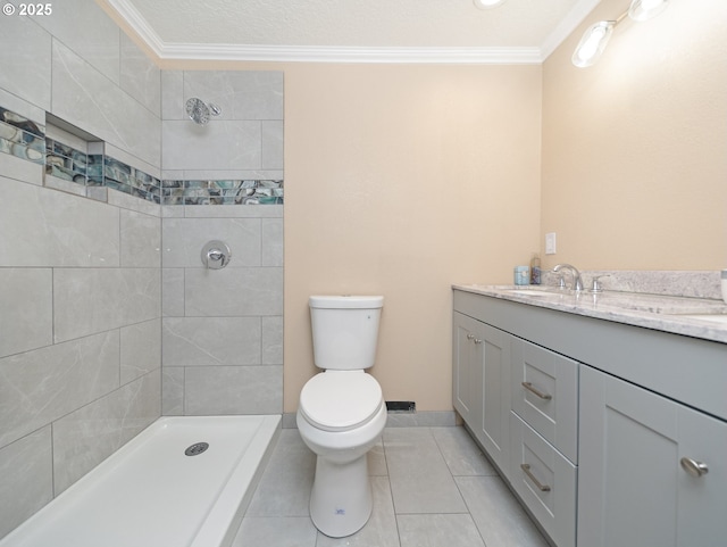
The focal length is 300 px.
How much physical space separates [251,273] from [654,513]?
176cm

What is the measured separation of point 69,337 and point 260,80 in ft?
5.17

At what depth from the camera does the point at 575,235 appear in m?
1.51

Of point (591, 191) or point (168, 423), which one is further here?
point (168, 423)

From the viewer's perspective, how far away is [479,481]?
1.34 m

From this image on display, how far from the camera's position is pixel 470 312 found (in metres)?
1.54

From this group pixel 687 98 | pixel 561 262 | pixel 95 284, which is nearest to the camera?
pixel 687 98

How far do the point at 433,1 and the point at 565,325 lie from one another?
156 centimetres

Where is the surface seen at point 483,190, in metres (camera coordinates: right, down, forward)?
(0.72, -0.50, 1.77)

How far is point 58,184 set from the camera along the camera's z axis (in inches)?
45.9

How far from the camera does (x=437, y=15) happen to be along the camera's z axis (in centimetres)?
147

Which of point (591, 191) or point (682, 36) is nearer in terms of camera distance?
point (682, 36)

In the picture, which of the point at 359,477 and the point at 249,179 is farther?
the point at 249,179

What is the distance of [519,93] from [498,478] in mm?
2074

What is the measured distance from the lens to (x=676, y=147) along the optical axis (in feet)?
3.43

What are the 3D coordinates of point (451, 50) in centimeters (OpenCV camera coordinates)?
(51, -129, 171)

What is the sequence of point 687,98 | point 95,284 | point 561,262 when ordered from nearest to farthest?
point 687,98, point 95,284, point 561,262

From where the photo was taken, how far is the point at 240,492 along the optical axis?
1139 mm

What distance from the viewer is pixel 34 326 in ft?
3.34

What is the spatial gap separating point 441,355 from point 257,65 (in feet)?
6.66

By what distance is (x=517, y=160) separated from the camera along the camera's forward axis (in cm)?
177

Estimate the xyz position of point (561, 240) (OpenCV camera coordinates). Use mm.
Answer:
(1072, -178, 1601)

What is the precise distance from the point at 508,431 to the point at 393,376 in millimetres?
724
